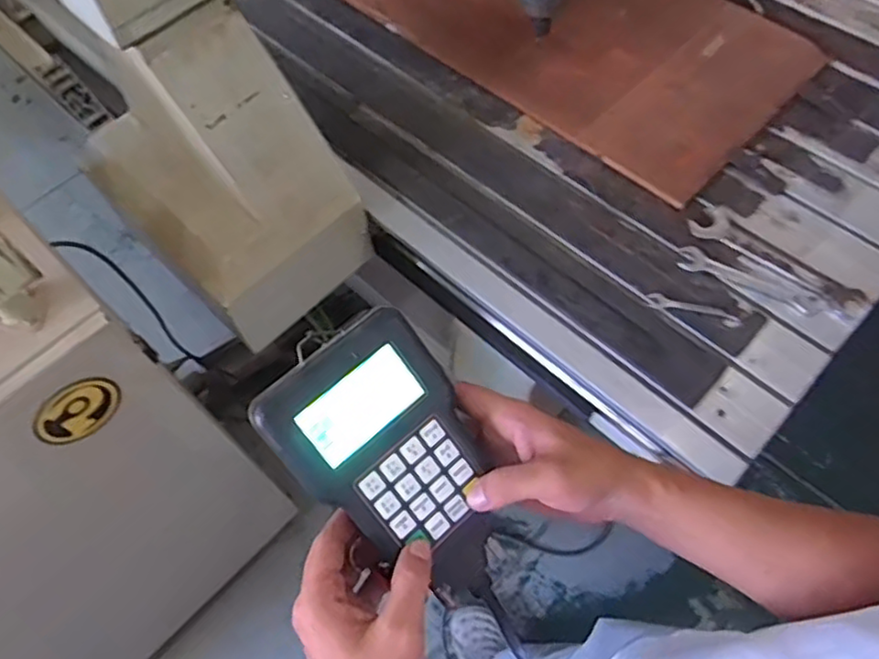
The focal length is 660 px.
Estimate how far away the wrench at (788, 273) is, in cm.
93.0
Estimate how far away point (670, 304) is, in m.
0.893
